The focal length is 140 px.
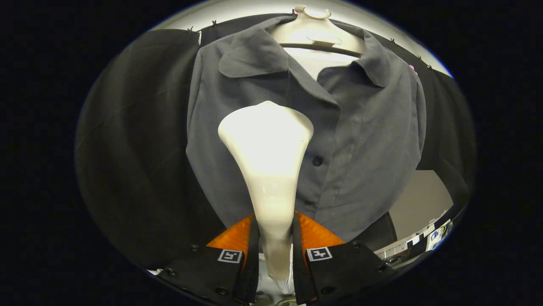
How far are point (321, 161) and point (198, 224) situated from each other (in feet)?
3.736

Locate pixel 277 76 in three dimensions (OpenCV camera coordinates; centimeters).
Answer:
(0.3, -11.4, 14.1)

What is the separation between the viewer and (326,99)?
0.138 metres

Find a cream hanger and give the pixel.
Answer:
(316,32)

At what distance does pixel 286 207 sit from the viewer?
121 millimetres

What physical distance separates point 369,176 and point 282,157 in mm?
196

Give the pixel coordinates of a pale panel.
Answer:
[422,199]

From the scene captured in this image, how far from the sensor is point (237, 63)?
0.434ft

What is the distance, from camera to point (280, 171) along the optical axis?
123 mm

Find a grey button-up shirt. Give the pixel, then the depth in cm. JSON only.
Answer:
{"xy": [365, 140], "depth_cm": 18.5}

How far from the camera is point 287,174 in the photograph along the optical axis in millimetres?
125

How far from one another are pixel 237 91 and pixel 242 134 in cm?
8.5

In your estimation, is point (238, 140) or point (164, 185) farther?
point (164, 185)

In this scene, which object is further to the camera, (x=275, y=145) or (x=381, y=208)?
(x=381, y=208)

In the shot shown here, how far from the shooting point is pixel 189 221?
78.4 cm

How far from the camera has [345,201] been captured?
25.0cm

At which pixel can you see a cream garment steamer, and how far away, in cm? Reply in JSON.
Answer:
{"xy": [267, 144], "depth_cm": 12.6}

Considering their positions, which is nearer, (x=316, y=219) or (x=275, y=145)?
(x=275, y=145)

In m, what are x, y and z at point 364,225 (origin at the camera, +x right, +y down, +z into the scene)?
(0.247, 0.212, 0.283)

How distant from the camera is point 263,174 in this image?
12.2 centimetres

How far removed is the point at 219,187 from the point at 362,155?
26.0 centimetres
